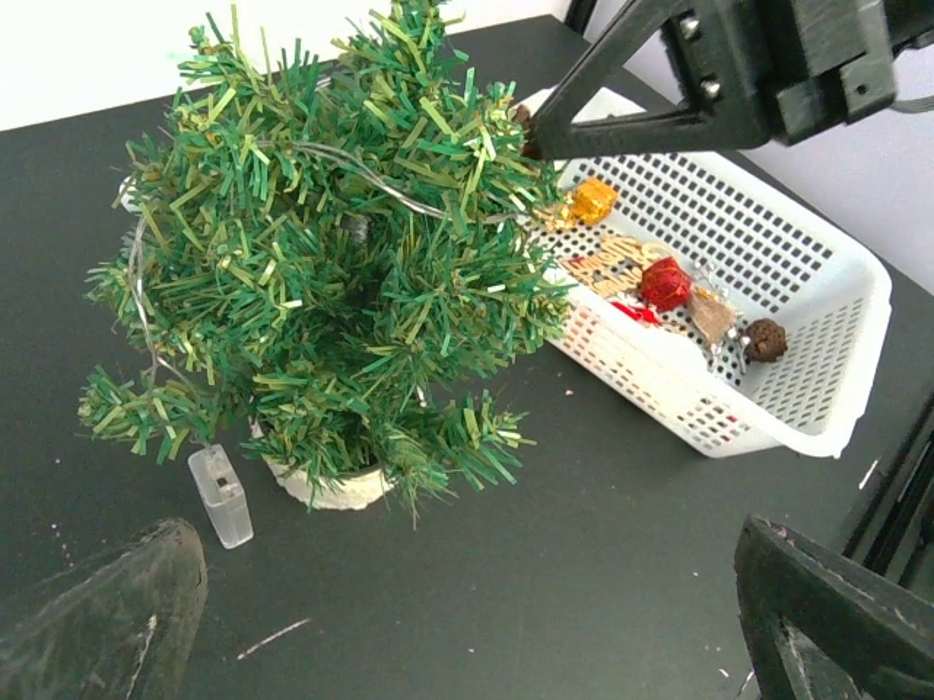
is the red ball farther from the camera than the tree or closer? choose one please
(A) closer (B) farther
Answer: B
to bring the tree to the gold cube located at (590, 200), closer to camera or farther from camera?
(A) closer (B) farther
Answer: B
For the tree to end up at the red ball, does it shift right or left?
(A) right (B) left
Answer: A
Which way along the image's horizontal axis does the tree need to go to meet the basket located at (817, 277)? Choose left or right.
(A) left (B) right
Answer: B
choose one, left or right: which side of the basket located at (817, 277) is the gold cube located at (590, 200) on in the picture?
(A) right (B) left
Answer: B
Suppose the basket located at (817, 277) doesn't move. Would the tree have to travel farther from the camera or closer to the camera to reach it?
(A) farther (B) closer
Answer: A
